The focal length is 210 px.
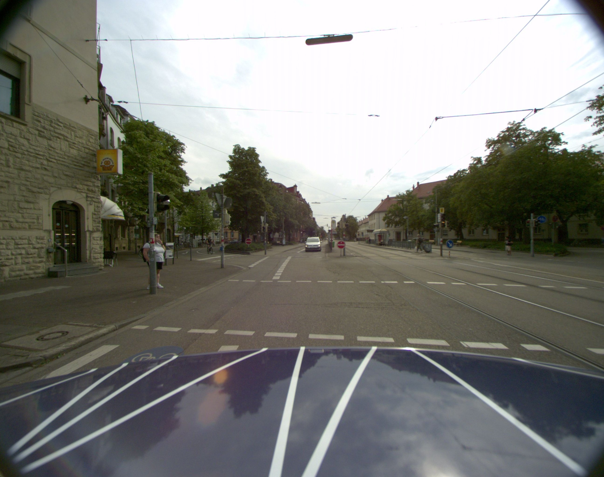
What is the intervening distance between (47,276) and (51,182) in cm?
330

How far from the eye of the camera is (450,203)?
108 feet

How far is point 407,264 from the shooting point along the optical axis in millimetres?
12672

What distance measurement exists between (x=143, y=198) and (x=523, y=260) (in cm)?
2698

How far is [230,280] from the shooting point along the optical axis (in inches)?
338

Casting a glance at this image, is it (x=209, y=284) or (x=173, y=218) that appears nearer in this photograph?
(x=209, y=284)

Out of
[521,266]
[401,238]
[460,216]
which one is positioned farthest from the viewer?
[401,238]

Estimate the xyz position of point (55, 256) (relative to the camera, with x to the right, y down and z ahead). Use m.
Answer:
(-9.12, 0.56, 7.80)

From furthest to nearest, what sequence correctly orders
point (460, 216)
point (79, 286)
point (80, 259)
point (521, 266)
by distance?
point (460, 216) > point (521, 266) > point (80, 259) > point (79, 286)

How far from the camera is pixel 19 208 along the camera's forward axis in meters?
6.73

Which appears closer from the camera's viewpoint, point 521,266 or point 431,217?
point 521,266

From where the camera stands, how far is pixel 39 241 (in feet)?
23.5

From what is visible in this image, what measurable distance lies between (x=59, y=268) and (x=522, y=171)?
31891mm

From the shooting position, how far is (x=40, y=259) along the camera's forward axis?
7.19 metres

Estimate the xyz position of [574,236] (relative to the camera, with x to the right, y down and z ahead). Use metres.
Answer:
(45.55, -0.78, 35.56)

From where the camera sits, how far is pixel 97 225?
899 centimetres

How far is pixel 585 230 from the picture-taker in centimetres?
3464

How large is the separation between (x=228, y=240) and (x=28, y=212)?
63406mm

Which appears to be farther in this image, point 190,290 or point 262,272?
point 262,272

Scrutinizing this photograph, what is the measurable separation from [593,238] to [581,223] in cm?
285

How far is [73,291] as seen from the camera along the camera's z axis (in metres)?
6.27

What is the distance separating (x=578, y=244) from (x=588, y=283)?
39.7 metres

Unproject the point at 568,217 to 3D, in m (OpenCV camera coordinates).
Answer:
(39.38, -3.42, 31.44)
